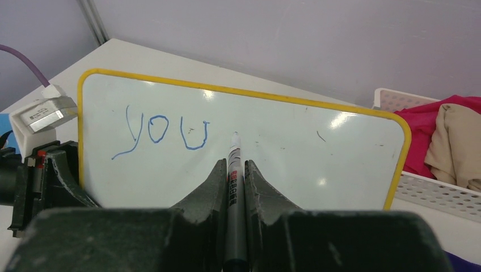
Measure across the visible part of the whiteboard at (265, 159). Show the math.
Real span ≈ 34.6 cm
Edge pixels: (79, 135), (398, 177)
Span in pixels = √((398 − 79)² + (177 − 135)²) = 322 px
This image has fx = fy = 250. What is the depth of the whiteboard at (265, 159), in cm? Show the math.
Depth = focal length × real span / span in pixels = 250 × 34.6 / 322 = 26.9 cm
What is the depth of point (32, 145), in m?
0.267
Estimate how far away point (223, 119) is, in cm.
25.8
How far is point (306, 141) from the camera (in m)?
0.249
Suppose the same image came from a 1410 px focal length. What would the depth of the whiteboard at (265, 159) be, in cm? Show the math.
Depth = focal length × real span / span in pixels = 1410 × 34.6 / 322 = 151.5 cm
